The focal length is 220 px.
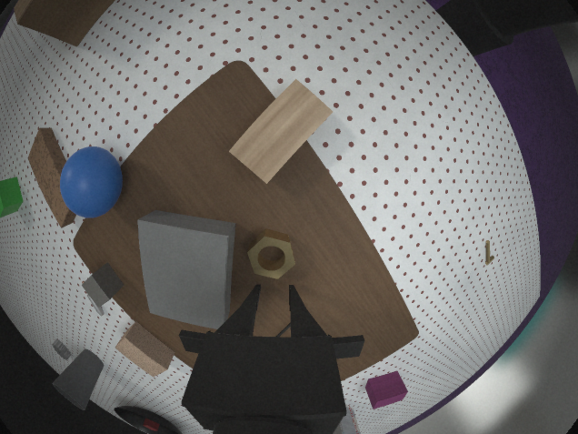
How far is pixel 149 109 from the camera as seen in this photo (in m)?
0.138

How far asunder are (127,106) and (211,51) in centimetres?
8.5

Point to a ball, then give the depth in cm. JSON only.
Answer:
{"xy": [91, 182], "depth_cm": 10.5}

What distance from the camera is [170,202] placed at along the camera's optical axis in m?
0.160

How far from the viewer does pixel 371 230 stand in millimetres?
177

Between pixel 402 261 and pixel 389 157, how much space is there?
0.324 ft

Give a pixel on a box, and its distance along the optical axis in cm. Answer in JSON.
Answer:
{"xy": [187, 267], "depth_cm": 14.4}

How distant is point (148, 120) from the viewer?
0.140 meters

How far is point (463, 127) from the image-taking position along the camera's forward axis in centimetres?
15.5

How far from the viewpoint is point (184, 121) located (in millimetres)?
143

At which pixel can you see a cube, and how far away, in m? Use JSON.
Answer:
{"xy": [103, 285], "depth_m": 0.152}

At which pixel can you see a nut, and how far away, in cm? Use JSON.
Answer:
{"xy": [271, 265], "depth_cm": 17.1}

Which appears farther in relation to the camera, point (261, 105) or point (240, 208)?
point (240, 208)

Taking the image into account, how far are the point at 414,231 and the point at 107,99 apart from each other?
30.9cm

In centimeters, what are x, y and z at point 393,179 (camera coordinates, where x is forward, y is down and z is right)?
(16.6, -3.1, 8.6)

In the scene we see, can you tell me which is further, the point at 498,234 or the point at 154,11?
the point at 498,234

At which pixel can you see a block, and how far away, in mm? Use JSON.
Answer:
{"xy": [280, 130], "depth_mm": 131}

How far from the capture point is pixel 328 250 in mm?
180

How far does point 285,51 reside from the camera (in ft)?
0.438

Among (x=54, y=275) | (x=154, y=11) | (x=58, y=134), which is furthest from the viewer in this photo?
(x=54, y=275)

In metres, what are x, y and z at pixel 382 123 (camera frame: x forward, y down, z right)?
(0.153, -0.074, 0.074)

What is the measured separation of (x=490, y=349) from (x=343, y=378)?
0.415 metres
